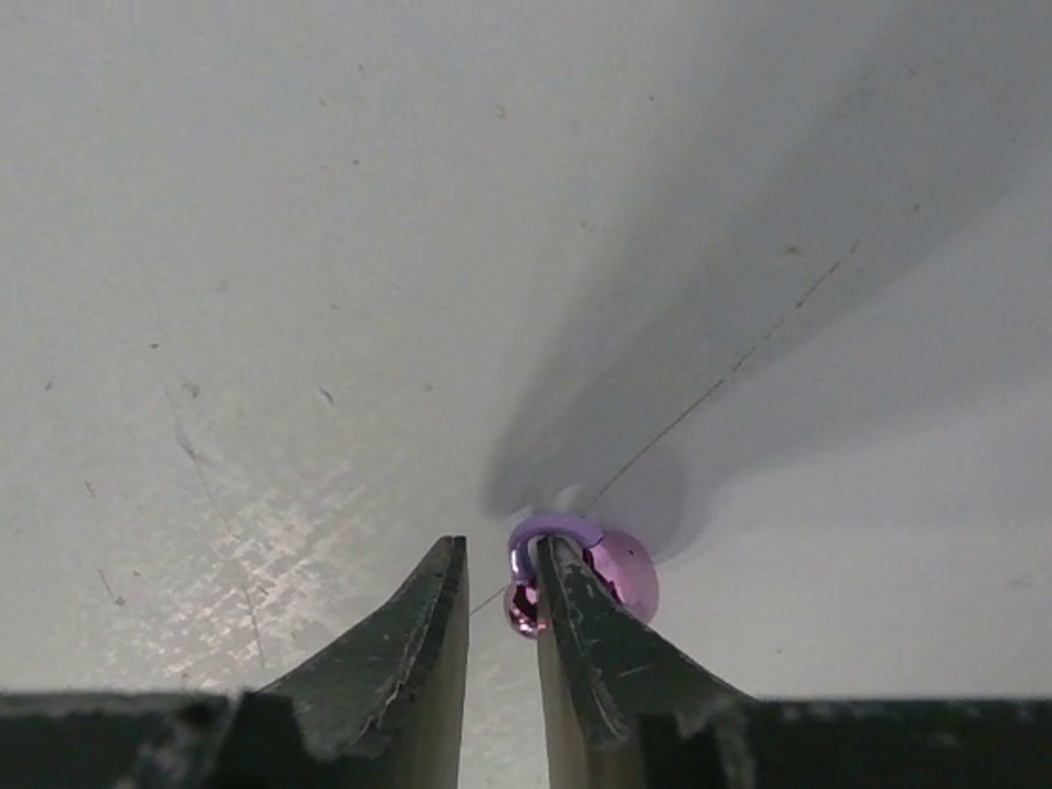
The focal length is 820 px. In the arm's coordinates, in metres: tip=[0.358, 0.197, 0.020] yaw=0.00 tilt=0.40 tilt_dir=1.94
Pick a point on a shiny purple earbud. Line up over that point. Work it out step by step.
Shiny purple earbud: pixel (617, 557)
Going straight down, the gripper lands at: (508, 527)
Gap right in the image ≈ 0.021 m
Gap up in the image ≈ -0.001 m
Image right, in the arm's axes = (cos(yaw), sin(yaw)) = (cos(0.00), sin(0.00)) = (1.000, 0.000)
Image up, in the arm's axes = (-sin(yaw), cos(yaw)) = (0.000, 1.000)
Move = gap right × image right + gap up × image up = 0.021 × (1.000, 0.000) + (-0.001) × (0.000, 1.000) = (0.021, -0.001) m
Target = tip + move = (0.358, 0.197) + (0.021, -0.001) = (0.379, 0.196) m
Length of the move = √(0.021² + (-0.001)²) = 0.021 m
Lined up already (within 0.02 m)? 0.021 ≥ 0.02, so no
